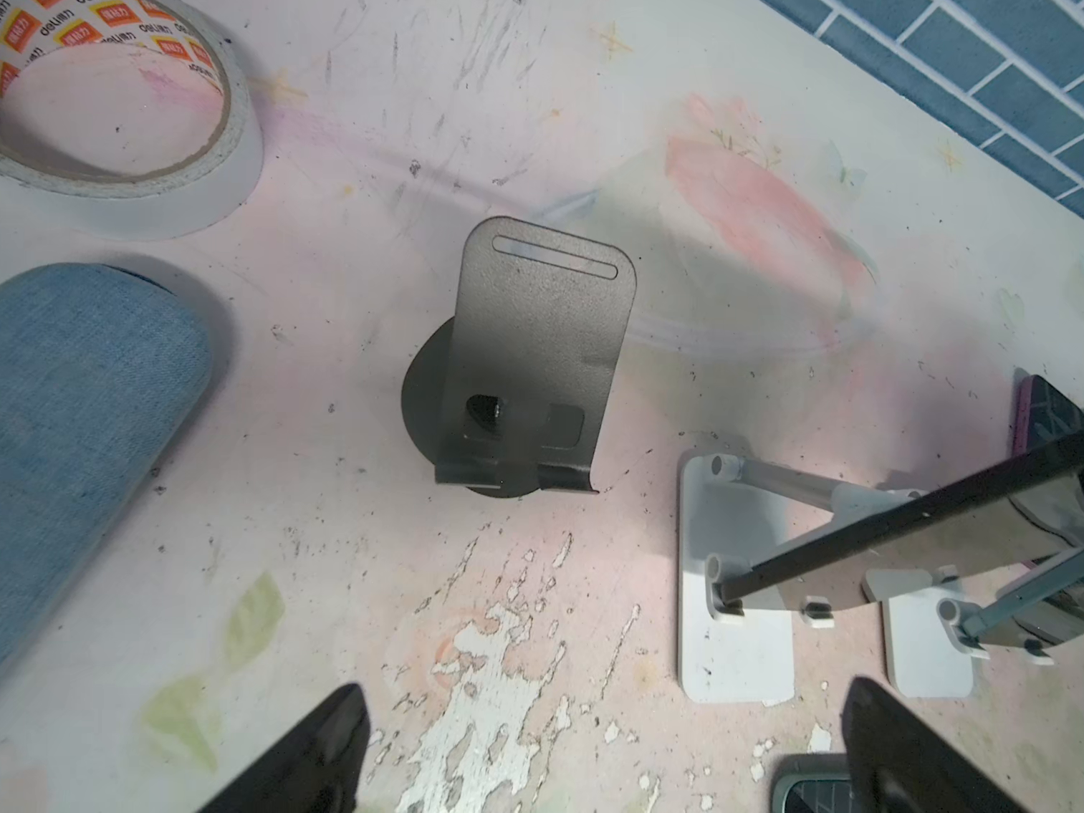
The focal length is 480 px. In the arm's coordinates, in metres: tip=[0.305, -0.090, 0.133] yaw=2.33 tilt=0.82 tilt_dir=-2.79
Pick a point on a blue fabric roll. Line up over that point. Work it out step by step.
Blue fabric roll: pixel (44, 459)
Where the gripper would land: (481, 630)
Gap right in the picture: about -0.137 m
Gap up in the picture: about 0.055 m
Picture right, in the arm's axes = (cos(yaw), sin(yaw)) = (cos(2.33), sin(2.33)) = (-0.688, 0.725)
Picture up, in the arm's axes = (-sin(yaw), cos(yaw)) = (-0.725, -0.688)
Move = gap right * picture right + gap up * picture up = -0.137 * (-0.688, 0.725) + 0.055 * (-0.725, -0.688) = (0.054, -0.137) m
Goal = tip + move = (0.305, -0.090) + (0.054, -0.137) = (0.359, -0.227) m
Length of the move = sqrt(0.054^2 + (-0.137)^2) = 0.147 m
Lined up before moving (within 0.02 m)? 0.147 >= 0.02, so no
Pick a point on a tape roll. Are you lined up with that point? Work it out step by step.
Tape roll: pixel (89, 88)
Where the gripper would land: (481, 630)
Gap right in the picture: about -0.167 m
Gap up in the picture: about 0.201 m
Picture right, in the arm's axes = (cos(yaw), sin(yaw)) = (cos(2.33), sin(2.33)) = (-0.688, 0.725)
Picture up, in the arm's axes = (-sin(yaw), cos(yaw)) = (-0.725, -0.688)
Move = gap right * picture right + gap up * picture up = -0.167 * (-0.688, 0.725) + 0.201 * (-0.725, -0.688) = (-0.031, -0.259) m
Goal = tip + move = (0.305, -0.090) + (-0.031, -0.259) = (0.274, -0.349) m
Length of the move = sqrt((-0.031)^2 + (-0.259)^2) = 0.261 m
Lined up (within 0.02 m)? 0.261 >= 0.02, so no
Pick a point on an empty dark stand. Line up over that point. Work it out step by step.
Empty dark stand: pixel (535, 355)
Where the gripper would land: (481, 630)
Gap right in the picture: about 0.001 m
Gap up in the picture: about 0.088 m
Picture right, in the arm's axes = (cos(yaw), sin(yaw)) = (cos(2.33), sin(2.33)) = (-0.688, 0.725)
Picture up, in the arm's axes = (-sin(yaw), cos(yaw)) = (-0.725, -0.688)
Move = gap right * picture right + gap up * picture up = 0.001 * (-0.688, 0.725) + 0.088 * (-0.725, -0.688) = (-0.064, -0.060) m
Goal = tip + move = (0.305, -0.090) + (-0.064, -0.060) = (0.241, -0.150) m
Length of the move = sqrt((-0.064)^2 + (-0.060)^2) = 0.088 m
Lined up before moving (within 0.02 m)? 0.088 >= 0.02, so no
